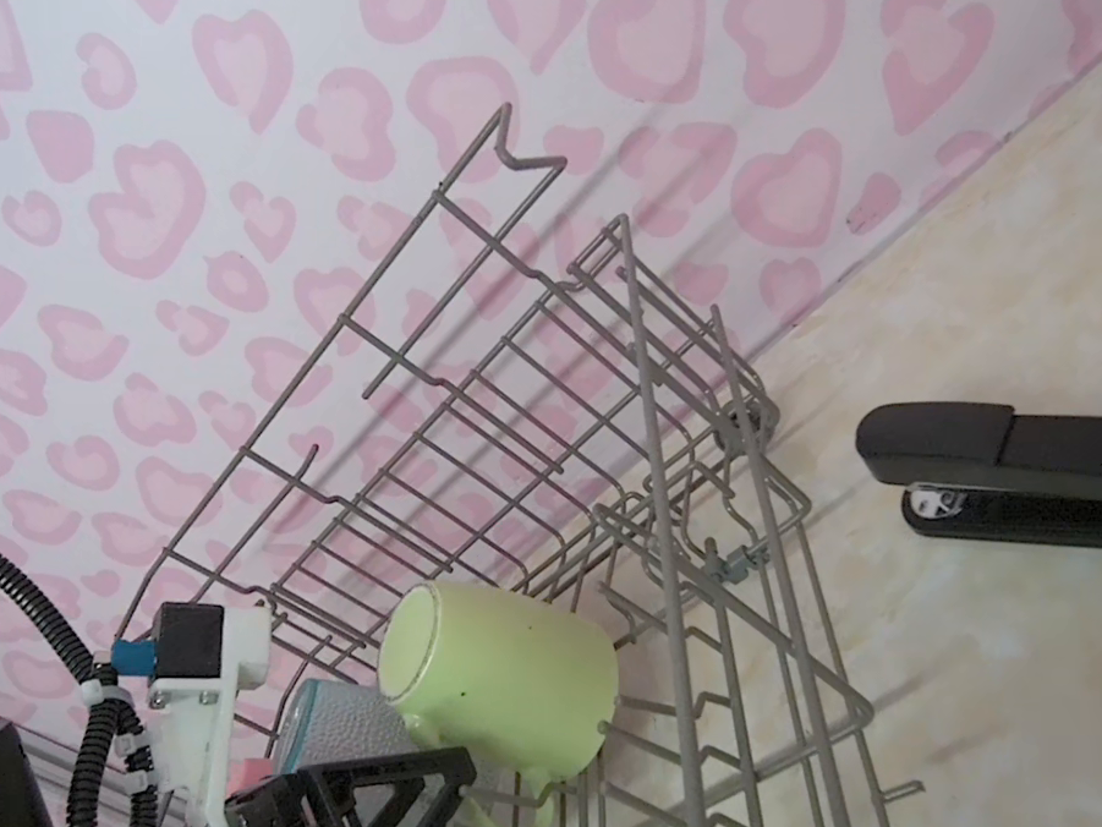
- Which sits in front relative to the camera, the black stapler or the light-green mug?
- The black stapler
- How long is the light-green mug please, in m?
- Roughly 0.120 m
